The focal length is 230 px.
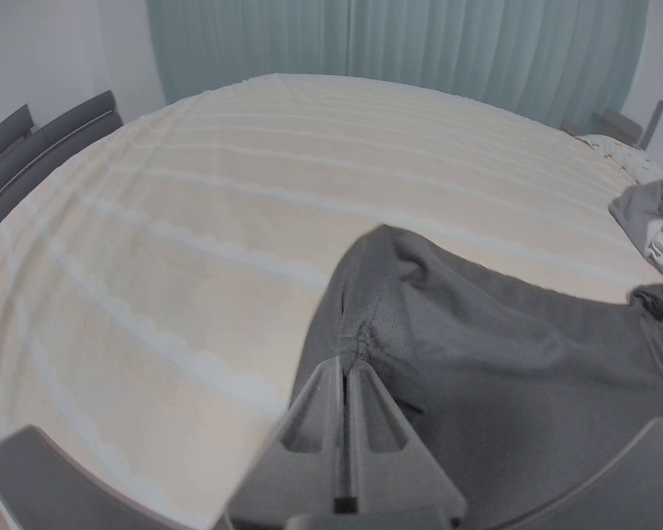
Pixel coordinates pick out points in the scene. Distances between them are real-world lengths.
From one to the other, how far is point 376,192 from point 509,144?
0.40 meters

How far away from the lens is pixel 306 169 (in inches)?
9.08

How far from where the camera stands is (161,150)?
28.3 cm

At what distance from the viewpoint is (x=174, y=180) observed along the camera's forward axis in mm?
221

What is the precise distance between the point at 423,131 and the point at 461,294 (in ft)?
1.10

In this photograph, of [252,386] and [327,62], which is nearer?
[252,386]

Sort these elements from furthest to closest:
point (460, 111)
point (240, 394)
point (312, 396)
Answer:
1. point (460, 111)
2. point (240, 394)
3. point (312, 396)

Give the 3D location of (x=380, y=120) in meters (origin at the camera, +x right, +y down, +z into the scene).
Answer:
(0.087, -0.263, 0.359)

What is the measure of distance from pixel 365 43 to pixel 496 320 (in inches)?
56.33

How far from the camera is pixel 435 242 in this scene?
165mm

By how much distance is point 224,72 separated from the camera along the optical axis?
46.42 inches

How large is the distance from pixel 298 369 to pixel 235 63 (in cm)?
183.4

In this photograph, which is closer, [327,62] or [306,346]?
[306,346]

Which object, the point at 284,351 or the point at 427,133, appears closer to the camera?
the point at 284,351

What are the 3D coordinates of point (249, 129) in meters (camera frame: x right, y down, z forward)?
(-0.136, -0.218, 0.320)

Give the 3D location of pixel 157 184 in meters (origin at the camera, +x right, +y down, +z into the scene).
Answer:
(-0.205, -0.090, 0.217)

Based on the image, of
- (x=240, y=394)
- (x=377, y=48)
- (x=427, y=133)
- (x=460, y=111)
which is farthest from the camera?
(x=377, y=48)

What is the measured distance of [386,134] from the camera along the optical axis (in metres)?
0.31

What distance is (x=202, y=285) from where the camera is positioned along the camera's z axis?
139 millimetres

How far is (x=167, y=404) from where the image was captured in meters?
0.09

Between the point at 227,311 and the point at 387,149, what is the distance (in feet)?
0.88

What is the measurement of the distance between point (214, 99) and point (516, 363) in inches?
32.39

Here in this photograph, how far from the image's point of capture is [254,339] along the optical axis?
118 millimetres
